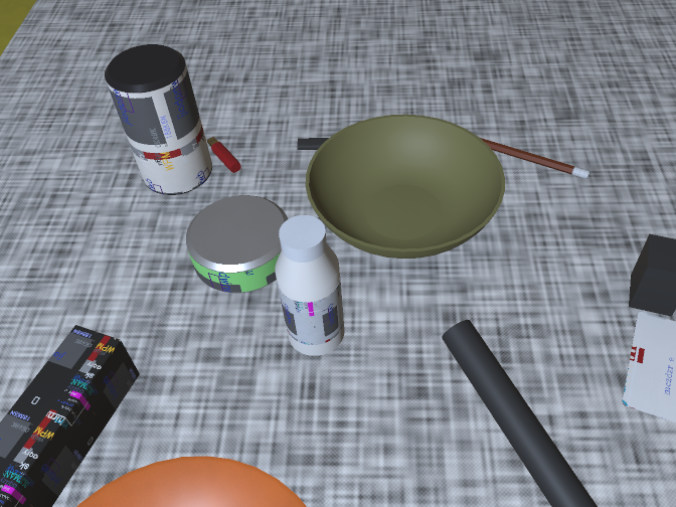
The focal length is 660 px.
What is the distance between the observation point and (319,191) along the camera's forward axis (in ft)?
1.880

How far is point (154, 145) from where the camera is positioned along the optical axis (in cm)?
57.2

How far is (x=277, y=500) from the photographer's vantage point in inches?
16.18

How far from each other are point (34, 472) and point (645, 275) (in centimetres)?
43.4

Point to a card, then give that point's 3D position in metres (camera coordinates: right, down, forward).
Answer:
(669, 370), at (0.240, 0.085, 0.474)

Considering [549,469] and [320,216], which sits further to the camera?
[320,216]

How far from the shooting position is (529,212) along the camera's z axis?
584 millimetres

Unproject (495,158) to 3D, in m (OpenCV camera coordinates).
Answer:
(0.135, -0.082, 0.565)

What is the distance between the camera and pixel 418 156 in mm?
616

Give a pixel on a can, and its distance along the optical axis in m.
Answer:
(160, 118), 0.552 m

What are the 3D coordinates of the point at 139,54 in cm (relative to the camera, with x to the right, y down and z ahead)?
(-16.6, -16.6, 55.8)

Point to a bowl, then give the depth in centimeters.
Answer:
(404,185), 60.9 centimeters

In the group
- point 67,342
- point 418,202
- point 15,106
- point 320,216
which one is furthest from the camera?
point 15,106

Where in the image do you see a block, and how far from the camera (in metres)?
(661, 275), 0.477 metres

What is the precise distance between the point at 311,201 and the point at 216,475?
0.739 ft

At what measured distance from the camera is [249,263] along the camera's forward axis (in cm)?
51.8

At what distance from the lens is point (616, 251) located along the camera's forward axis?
550 millimetres

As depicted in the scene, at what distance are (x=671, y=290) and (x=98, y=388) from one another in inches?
16.34

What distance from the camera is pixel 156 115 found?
549 mm

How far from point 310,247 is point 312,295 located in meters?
0.040

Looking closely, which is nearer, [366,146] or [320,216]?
[320,216]
